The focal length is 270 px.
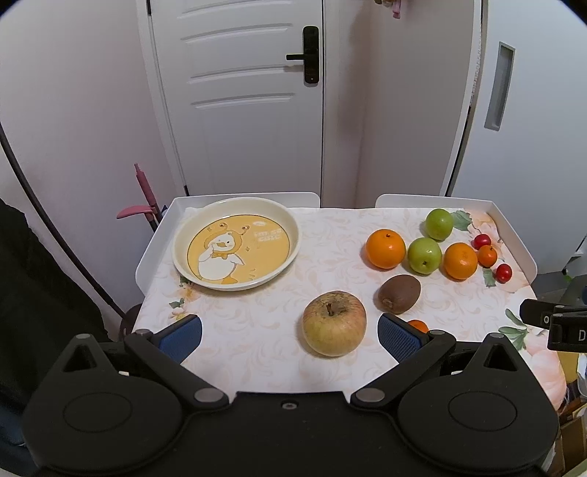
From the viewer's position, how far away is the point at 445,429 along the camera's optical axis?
43 mm

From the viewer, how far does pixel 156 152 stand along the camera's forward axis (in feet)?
3.870

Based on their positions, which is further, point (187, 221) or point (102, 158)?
point (102, 158)

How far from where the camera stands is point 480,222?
455 mm

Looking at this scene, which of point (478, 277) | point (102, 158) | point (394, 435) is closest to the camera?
point (394, 435)

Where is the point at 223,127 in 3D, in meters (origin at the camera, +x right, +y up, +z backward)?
(-0.318, 0.616, -1.195)

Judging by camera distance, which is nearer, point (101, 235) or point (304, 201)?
point (304, 201)

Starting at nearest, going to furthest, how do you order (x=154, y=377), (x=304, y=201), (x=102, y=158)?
(x=154, y=377), (x=304, y=201), (x=102, y=158)

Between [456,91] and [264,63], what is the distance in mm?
888

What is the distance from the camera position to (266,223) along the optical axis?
1.518ft

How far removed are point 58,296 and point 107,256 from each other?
16.62 inches

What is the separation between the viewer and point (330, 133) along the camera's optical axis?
1.217 metres

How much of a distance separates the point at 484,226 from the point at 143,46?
1.442 m

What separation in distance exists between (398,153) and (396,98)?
18.2cm

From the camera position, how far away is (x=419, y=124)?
23.56 inches

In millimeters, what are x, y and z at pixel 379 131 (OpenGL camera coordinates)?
(347, 476, -940)

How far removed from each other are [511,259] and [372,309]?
31.5 centimetres

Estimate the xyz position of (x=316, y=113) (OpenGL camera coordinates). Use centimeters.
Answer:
(12.6, 65.4, -114.7)

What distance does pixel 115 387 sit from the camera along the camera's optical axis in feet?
0.182

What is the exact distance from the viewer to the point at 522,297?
32.9cm

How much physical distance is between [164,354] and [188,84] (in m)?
1.326

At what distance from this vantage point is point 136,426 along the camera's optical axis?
44 mm
